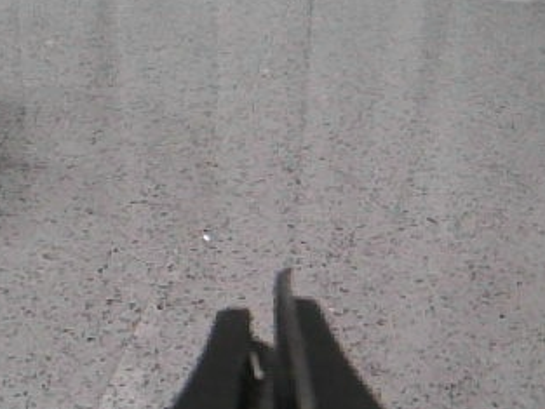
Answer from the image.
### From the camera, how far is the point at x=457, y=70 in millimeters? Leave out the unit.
617

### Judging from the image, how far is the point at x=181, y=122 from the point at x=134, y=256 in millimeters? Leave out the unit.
137

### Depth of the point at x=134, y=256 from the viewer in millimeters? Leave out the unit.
412

